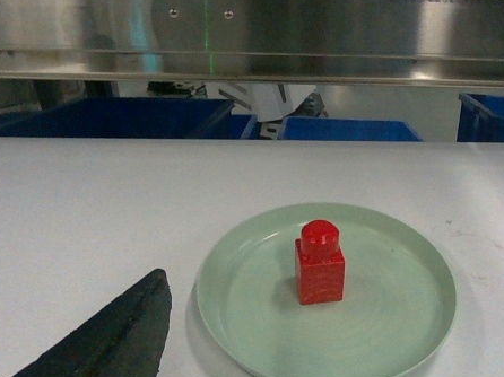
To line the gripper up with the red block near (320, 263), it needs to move 8mm to the left.
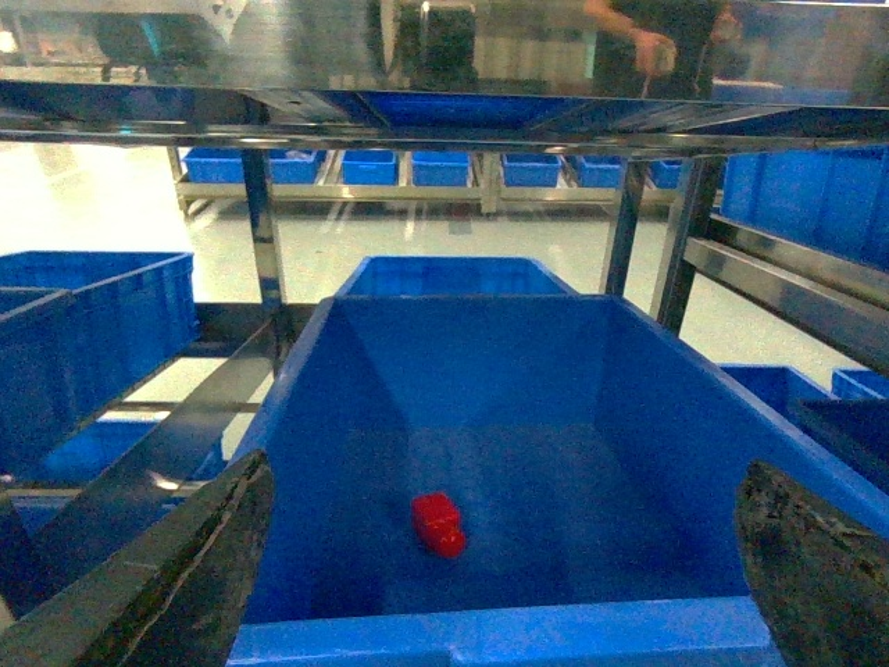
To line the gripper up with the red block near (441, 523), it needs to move 23mm to the left.
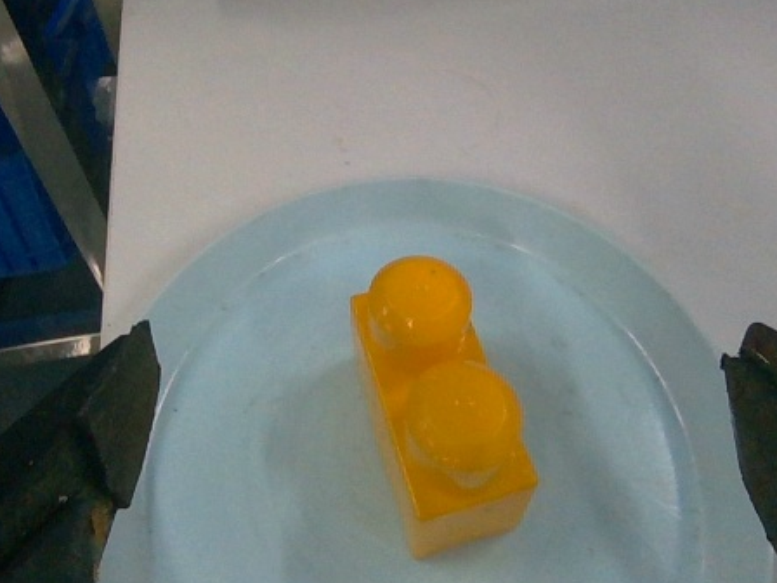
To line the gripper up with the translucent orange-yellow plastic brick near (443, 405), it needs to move 6mm to the right.
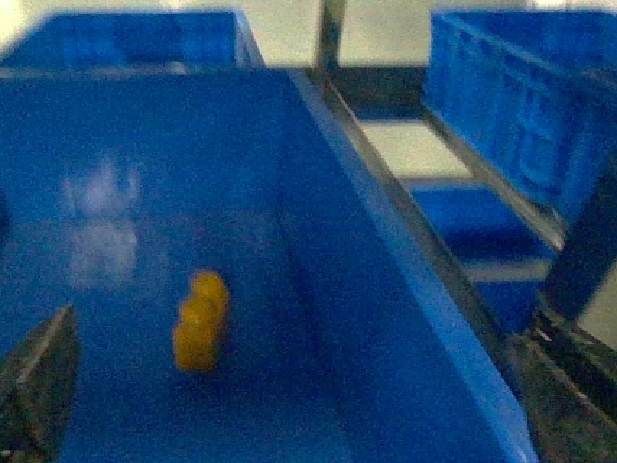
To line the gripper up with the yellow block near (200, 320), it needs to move 38mm to the left.
